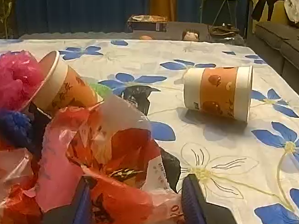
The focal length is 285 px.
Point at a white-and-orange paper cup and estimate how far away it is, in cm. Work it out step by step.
Position in the image: (217, 91)
Endpoints: (217, 66), (217, 117)
Size in the image = 117 − 66 = 51 px
Physical size ≈ 6.2 cm
Distance = focal length × physical size / size in the image = 285 × 6.2 / 51 = 34.6 cm
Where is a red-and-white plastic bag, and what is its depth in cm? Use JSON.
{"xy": [125, 206], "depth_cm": 11.5}
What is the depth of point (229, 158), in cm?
28.0
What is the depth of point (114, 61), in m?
0.527
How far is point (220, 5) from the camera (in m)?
1.272
